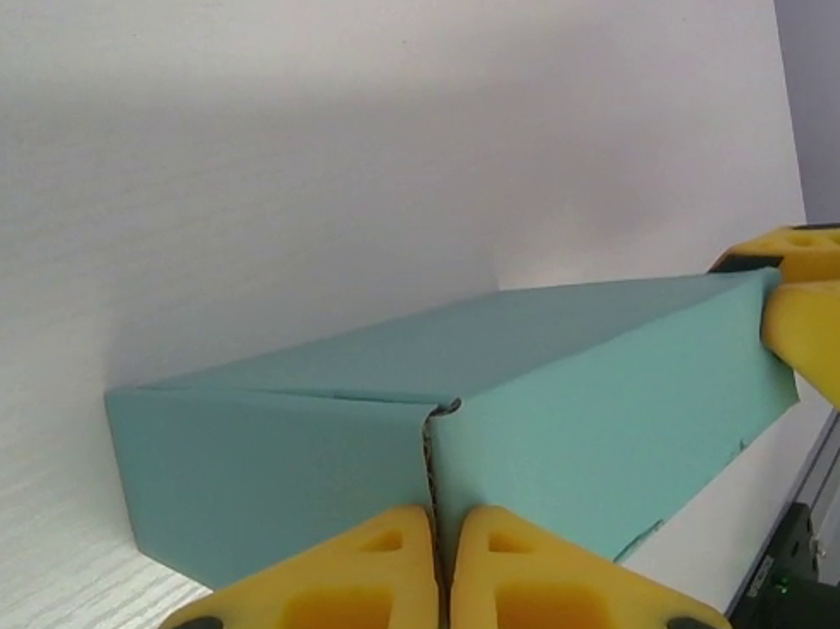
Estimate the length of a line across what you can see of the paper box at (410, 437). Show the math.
Real size ≈ 17.0 cm
Endpoints: (119, 464), (790, 403)
Size in the image = √((790 − 119)² + (464 − 403)²) = 674 px
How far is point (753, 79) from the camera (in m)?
0.50
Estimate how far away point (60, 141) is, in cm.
14.9
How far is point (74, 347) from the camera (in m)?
0.15
